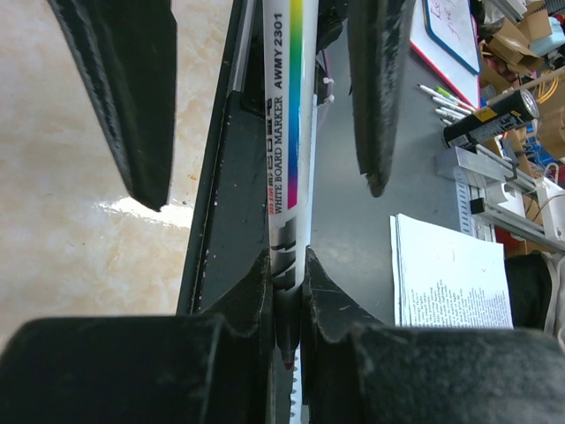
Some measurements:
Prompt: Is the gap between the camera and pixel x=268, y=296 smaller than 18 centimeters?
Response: Yep.

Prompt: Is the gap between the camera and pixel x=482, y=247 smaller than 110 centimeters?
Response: Yep.

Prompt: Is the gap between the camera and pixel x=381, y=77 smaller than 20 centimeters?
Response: Yep.

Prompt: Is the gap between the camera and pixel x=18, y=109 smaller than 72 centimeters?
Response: Yep.

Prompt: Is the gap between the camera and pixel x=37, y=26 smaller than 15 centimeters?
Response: Nope.

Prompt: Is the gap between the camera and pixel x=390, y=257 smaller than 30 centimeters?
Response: Nope.

